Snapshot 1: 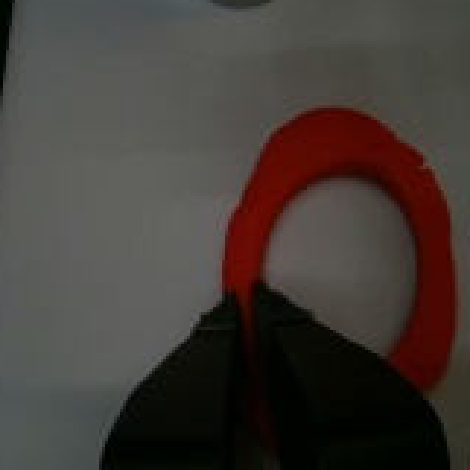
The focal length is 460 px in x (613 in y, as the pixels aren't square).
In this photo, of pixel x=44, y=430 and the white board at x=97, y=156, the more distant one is the white board at x=97, y=156.
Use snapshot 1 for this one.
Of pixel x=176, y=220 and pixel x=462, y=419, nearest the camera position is pixel x=462, y=419.
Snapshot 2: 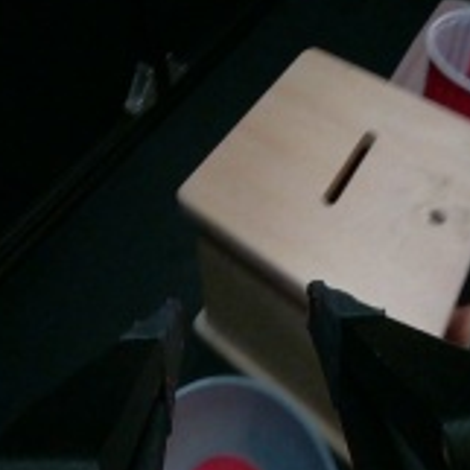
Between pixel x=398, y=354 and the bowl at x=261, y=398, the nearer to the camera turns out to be pixel x=398, y=354.
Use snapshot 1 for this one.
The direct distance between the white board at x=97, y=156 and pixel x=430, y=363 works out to 0.126 meters.
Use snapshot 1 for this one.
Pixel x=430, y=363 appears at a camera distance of 0.138 meters.
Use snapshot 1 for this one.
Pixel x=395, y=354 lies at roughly 0.139 meters from the camera.
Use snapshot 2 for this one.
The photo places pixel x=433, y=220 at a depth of 0.330 meters.
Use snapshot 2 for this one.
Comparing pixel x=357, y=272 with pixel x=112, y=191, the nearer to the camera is pixel x=357, y=272.
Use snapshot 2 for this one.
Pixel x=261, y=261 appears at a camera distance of 0.319 meters.
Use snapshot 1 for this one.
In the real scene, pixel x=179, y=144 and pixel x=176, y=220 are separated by 0.022 meters, point to point.
